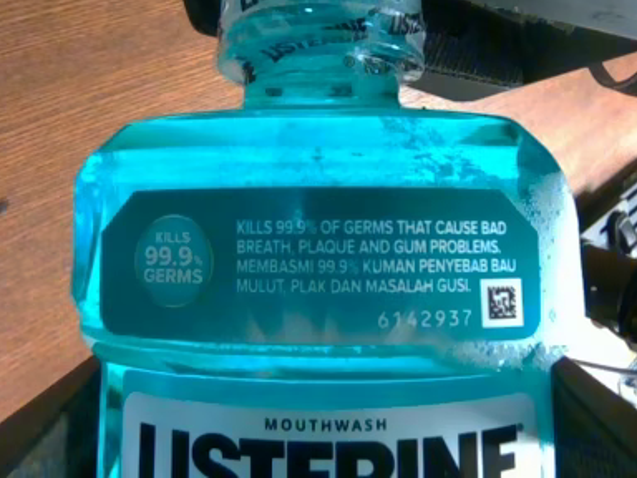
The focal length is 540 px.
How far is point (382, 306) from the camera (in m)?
0.066
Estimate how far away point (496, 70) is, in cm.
12.8
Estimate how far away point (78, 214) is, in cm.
7.3
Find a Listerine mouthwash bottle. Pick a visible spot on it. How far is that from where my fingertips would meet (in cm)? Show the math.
Where the fingertips would meet: pixel (320, 370), depth ≈ 9.5 cm
Listerine mouthwash bottle: pixel (327, 286), depth ≈ 6.7 cm
Ahead = object depth − fingertip depth = 6.7 − 9.5 = -2.8 cm
Right of the fingertips ≈ 0.1 cm
Down from the fingertips ≈ -2.1 cm
Total distance = √(ahead² + right² + down²) = √((-2.8)² + 0.1² + (-2.1)²) = 3.5 cm
